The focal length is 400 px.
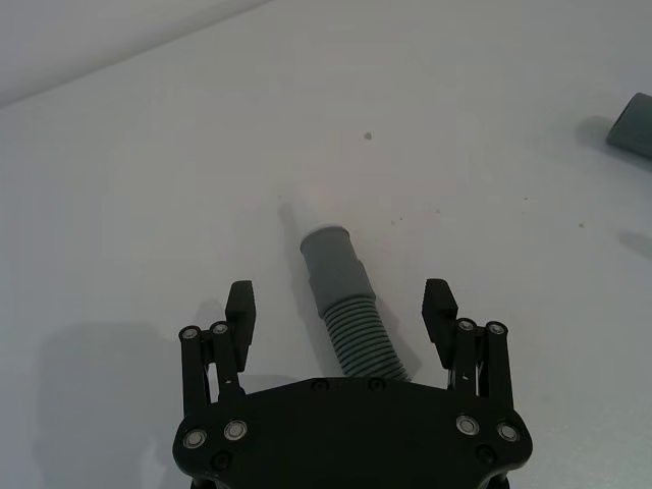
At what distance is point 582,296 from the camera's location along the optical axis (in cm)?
20.6

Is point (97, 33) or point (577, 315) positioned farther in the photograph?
point (97, 33)

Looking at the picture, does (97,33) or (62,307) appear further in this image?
(97,33)

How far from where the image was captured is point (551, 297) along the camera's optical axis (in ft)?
0.683

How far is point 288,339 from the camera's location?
0.212 m

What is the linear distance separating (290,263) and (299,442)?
0.469ft

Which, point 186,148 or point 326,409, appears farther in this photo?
point 186,148

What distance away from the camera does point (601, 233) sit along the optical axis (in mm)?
223

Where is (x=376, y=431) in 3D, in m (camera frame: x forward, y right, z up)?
(0.099, 0.012, -0.048)

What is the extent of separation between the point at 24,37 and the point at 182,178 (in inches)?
7.71

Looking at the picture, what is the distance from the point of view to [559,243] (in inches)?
8.78

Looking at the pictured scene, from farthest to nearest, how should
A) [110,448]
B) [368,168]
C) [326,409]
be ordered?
1. [368,168]
2. [110,448]
3. [326,409]

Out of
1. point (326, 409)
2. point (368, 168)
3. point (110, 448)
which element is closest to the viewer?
point (326, 409)

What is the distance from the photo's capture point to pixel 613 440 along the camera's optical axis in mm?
173

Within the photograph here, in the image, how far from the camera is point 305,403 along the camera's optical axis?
0.351 feet

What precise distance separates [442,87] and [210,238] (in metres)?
0.200

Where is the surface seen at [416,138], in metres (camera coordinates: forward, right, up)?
(0.274, 0.060, 0.069)

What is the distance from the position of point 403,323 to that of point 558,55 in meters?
0.244

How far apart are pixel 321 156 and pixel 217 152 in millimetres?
74

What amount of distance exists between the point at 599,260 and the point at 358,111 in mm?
180

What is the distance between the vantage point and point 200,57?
342 mm

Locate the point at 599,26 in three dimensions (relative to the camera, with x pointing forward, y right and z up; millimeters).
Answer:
(308, 211, 164)

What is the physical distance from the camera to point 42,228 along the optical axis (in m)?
0.256
